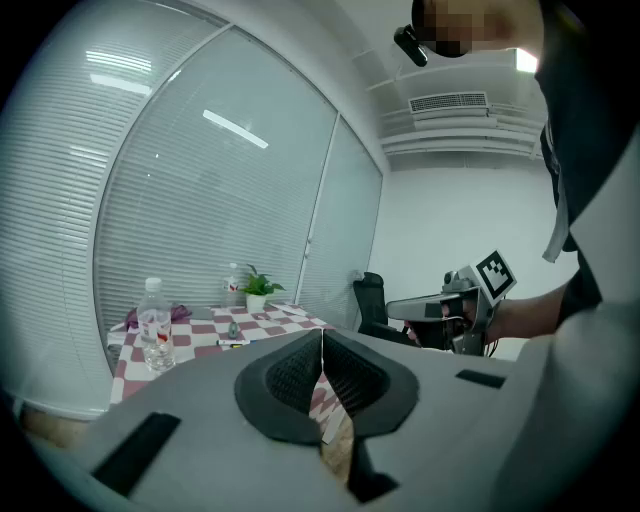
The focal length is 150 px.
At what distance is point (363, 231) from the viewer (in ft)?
5.473

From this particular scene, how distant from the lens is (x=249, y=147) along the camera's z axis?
653mm

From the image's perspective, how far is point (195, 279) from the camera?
22.71 inches

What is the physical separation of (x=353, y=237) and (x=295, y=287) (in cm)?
81.2

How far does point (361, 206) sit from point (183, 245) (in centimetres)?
155.1

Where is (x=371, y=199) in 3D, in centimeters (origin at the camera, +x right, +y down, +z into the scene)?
(61.9, -68.9, 173.0)

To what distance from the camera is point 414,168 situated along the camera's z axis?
1748mm

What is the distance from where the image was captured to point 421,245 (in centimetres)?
159.9

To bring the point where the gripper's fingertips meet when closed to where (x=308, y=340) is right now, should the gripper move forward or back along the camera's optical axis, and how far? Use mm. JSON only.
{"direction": "back", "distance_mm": 21}

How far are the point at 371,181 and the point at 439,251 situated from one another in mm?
1158

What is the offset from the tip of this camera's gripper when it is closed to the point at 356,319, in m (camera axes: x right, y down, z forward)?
(0.466, 0.801, 1.783)

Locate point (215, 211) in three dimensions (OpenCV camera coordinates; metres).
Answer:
(-0.493, -0.207, 0.607)

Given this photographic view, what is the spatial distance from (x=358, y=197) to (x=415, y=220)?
32.32 inches

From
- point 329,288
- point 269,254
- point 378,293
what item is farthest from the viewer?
point 378,293

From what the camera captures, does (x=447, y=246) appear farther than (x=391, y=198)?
No

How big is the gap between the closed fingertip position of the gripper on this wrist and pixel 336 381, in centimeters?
4.1

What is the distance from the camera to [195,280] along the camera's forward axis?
57.6cm

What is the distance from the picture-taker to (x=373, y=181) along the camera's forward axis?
1712mm

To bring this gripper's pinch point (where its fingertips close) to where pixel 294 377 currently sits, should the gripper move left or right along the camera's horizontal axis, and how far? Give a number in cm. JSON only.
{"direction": "left", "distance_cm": 2.3}

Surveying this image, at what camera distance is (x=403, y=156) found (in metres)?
1.855

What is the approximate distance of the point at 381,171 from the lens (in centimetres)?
182.2

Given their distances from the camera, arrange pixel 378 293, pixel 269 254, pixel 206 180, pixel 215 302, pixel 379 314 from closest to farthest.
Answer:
pixel 206 180
pixel 215 302
pixel 269 254
pixel 379 314
pixel 378 293

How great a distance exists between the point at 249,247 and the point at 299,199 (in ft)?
1.479

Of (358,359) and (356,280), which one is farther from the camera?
(356,280)

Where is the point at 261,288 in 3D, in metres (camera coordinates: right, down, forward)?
(-0.295, 0.164, 0.709)

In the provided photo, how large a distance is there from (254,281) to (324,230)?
2.196 feet

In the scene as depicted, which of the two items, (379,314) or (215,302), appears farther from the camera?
(379,314)
